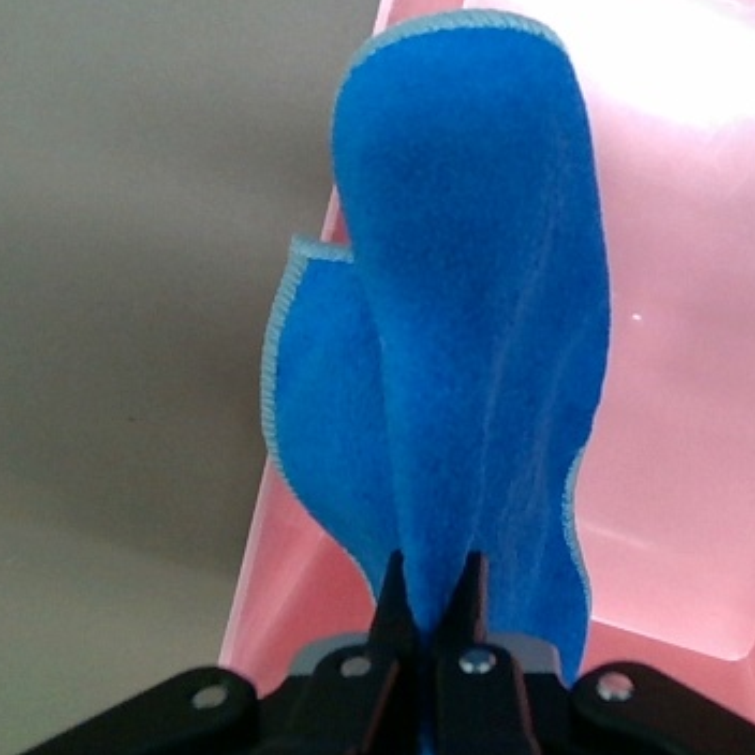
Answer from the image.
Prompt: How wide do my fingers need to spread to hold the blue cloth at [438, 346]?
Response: Approximately 8.4 cm.

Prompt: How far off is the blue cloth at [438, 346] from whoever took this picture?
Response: Approximately 16.3 cm.

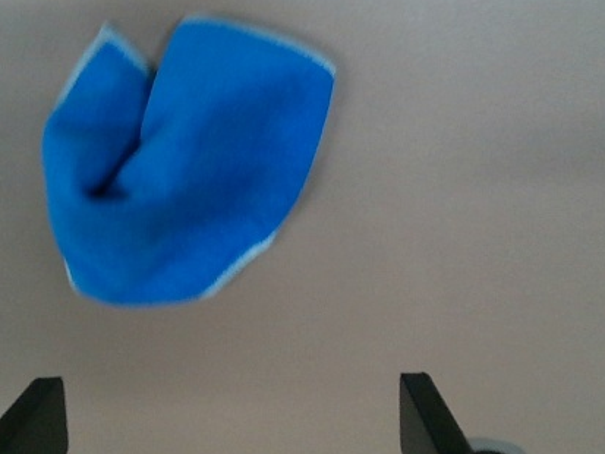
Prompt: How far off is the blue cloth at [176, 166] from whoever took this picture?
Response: Approximately 27.6 cm.

